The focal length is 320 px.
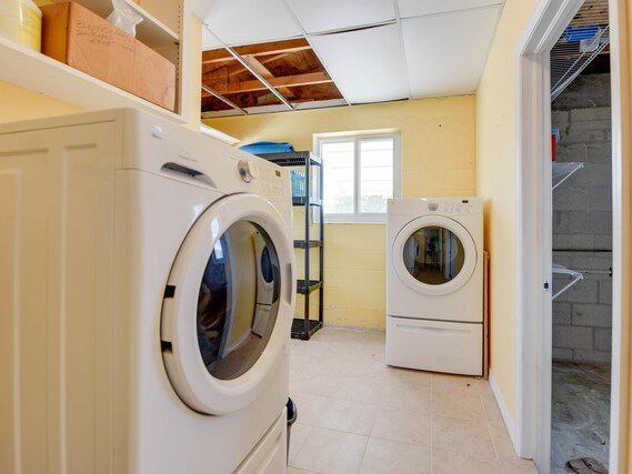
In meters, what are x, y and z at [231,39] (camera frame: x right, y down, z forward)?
(-0.56, -1.32, 2.18)

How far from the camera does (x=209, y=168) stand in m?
0.75

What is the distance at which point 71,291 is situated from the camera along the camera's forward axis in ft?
2.09

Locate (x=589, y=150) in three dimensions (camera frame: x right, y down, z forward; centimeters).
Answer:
(208, -66, 237)

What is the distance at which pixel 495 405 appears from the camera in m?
1.82

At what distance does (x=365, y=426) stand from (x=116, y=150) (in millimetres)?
1678

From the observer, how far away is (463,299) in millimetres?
2186

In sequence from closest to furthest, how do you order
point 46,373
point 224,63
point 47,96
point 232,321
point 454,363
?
point 46,373 < point 232,321 < point 47,96 < point 454,363 < point 224,63

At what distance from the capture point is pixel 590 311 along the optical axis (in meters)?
2.38

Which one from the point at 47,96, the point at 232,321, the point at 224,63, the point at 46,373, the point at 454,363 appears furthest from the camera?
the point at 224,63

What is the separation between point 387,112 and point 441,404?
2518 millimetres

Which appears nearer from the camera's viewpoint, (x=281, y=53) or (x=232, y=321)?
(x=232, y=321)

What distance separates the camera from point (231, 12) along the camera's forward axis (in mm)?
1909

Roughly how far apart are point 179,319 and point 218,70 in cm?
269

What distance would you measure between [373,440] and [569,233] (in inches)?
83.8

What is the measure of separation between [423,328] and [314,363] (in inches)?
33.5

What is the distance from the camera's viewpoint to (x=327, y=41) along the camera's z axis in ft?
7.07

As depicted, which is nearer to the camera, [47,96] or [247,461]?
[247,461]

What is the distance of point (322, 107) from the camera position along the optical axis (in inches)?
128

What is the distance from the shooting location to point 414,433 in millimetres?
1596

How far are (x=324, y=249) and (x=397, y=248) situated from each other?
1128 millimetres

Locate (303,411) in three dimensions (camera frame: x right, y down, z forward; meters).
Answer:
(-0.06, 0.97, 1.80)

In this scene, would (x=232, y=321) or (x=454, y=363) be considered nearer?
(x=232, y=321)
